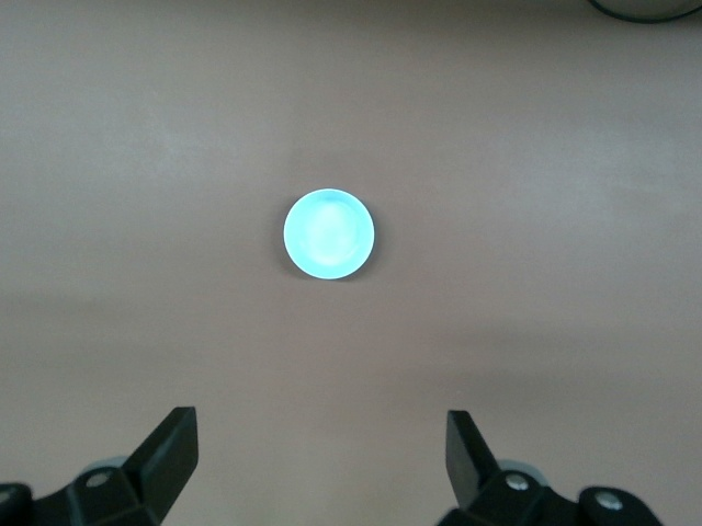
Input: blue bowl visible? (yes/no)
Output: Yes
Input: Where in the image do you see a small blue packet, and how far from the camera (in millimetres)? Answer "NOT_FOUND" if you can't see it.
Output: NOT_FOUND
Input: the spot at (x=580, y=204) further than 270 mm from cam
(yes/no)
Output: Yes
